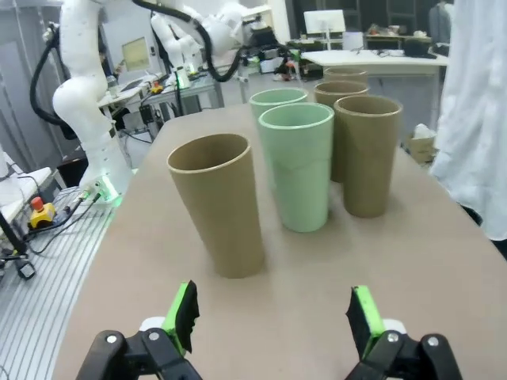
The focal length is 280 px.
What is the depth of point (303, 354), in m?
0.248
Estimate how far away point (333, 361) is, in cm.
23.4
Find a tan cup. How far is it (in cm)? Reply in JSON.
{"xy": [224, 180], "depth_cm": 25.2}
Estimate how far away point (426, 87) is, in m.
2.372
